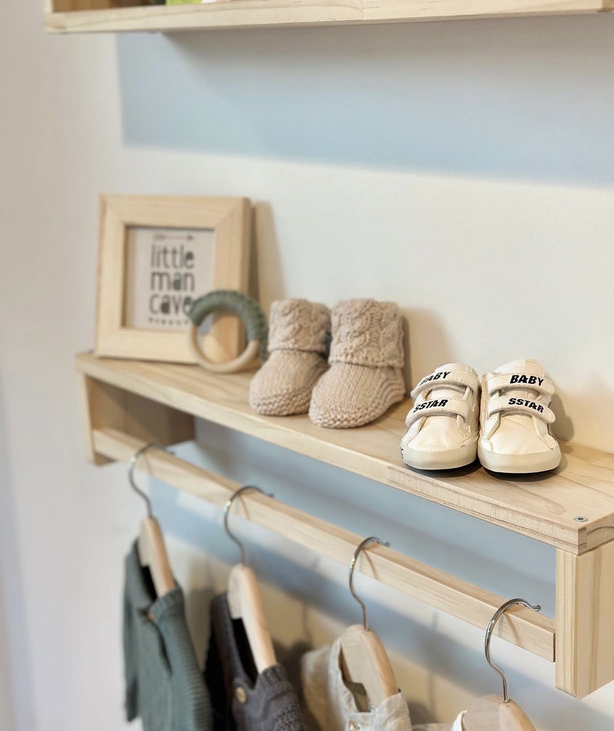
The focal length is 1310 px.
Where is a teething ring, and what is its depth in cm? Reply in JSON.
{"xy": [241, 312], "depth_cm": 115.3}
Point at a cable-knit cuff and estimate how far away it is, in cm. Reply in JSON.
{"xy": [367, 333], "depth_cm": 104.0}
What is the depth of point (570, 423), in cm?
98.5
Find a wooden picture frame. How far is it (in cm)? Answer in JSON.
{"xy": [120, 266], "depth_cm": 123.2}
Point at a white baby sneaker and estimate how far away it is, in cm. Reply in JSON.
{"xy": [517, 420], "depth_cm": 90.7}
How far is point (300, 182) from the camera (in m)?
1.140
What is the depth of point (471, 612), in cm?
92.9
